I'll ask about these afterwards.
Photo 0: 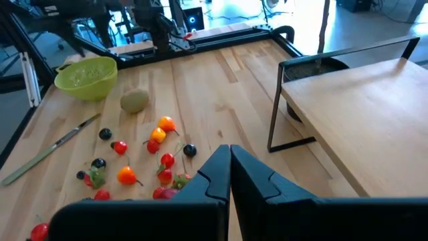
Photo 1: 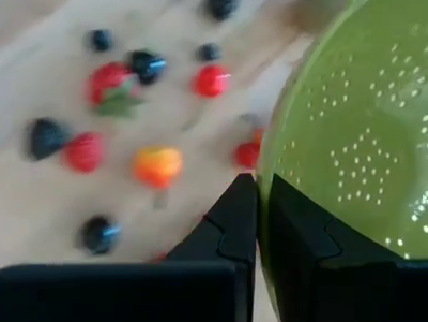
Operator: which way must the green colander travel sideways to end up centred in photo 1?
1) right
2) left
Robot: 2) left
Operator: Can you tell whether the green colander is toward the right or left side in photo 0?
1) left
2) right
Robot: 1) left
